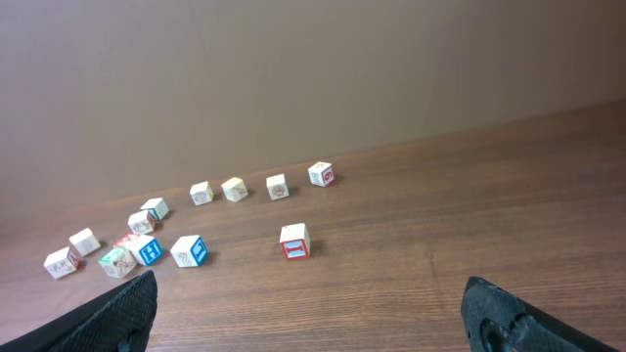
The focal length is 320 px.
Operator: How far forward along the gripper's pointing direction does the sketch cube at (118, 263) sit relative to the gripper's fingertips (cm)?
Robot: The sketch cube at (118, 263) is 27.0 centimeters ahead.
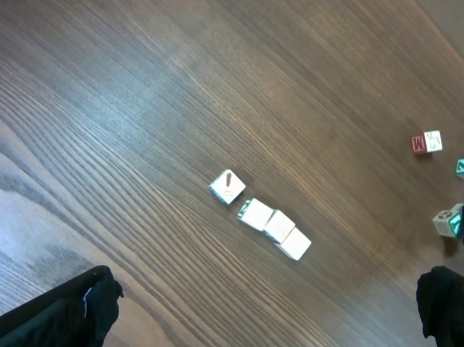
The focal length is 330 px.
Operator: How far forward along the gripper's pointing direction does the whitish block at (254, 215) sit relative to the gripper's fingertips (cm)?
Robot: The whitish block at (254, 215) is 25.4 centimeters ahead.
